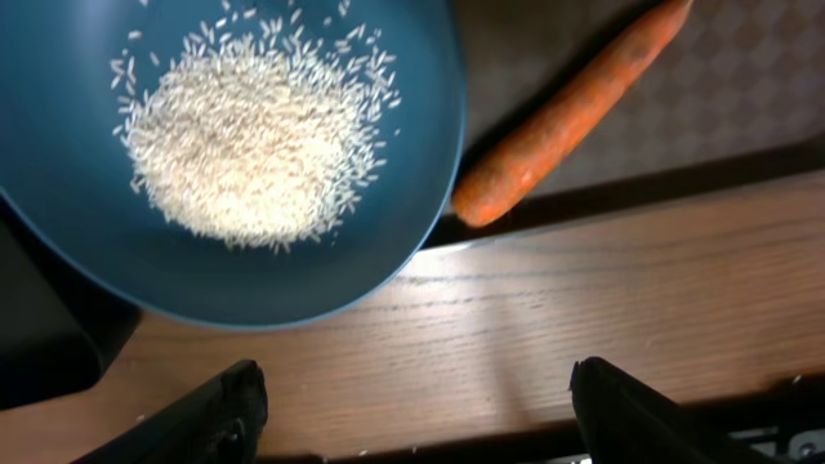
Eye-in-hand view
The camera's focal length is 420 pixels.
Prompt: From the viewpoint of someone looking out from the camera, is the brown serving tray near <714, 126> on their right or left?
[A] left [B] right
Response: [B] right

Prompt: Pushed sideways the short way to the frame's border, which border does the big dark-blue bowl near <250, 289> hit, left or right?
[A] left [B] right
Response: [A] left

